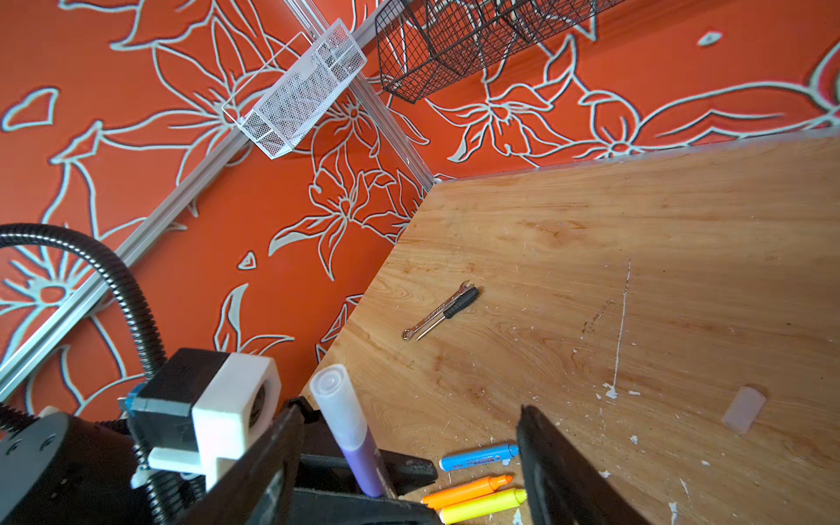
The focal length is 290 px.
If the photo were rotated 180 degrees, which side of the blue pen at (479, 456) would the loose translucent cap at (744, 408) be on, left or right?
left
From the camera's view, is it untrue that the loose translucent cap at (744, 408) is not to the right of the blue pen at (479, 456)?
yes
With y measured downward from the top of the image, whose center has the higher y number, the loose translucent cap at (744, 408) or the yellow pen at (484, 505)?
the yellow pen
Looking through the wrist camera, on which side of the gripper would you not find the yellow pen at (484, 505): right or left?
left
